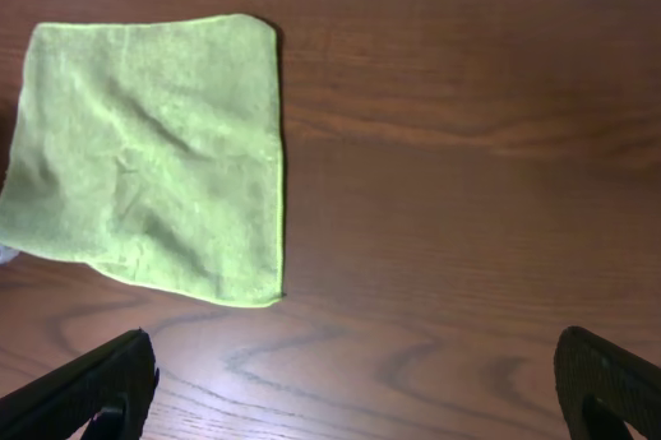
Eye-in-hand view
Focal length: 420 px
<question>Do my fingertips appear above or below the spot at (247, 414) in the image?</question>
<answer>Above.</answer>
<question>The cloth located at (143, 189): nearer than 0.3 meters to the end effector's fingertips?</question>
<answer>Nope.</answer>
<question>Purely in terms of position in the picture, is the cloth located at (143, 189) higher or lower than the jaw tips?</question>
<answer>Higher.</answer>
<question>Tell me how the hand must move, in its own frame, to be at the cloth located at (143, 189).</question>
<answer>Left by 0.210 meters; down by 0.085 meters; forward by 0.315 meters.</answer>
